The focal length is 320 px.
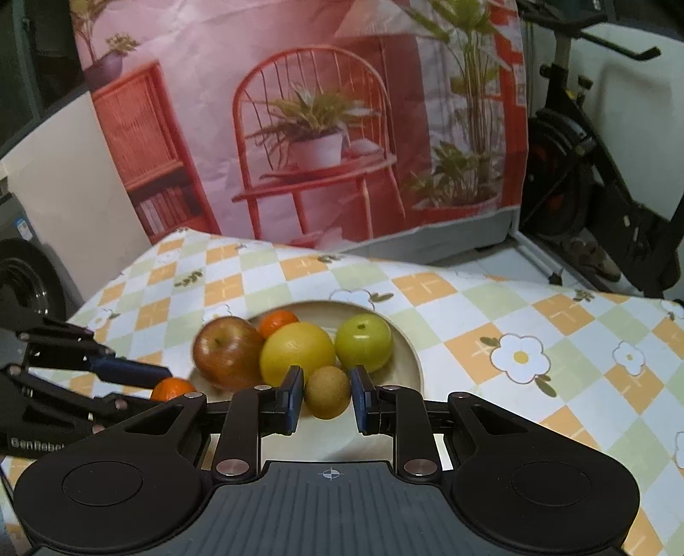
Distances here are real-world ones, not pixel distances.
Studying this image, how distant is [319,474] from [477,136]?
3.412 feet

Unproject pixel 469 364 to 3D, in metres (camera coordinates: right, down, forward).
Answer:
(0.120, 0.055, 0.248)

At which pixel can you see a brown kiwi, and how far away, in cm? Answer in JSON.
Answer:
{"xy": [327, 390], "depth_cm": 13.5}

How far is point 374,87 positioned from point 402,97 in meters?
0.08

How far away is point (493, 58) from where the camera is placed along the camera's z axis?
654 mm

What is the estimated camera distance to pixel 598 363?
206 millimetres

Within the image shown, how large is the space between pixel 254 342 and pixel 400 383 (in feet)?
0.39

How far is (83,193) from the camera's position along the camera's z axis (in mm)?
913

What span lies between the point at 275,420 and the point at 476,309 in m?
0.26

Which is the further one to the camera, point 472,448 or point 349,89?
point 349,89

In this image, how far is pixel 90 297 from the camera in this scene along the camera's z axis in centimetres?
117.7

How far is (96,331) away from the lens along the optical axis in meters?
0.39

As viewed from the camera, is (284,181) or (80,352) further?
(284,181)

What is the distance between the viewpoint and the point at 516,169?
0.90m

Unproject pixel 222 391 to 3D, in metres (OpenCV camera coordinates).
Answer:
(-0.093, 0.082, 0.267)

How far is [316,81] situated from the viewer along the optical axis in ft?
2.16

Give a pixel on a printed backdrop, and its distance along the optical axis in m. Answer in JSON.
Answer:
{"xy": [299, 128], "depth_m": 0.729}

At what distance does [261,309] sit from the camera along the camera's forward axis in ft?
1.18
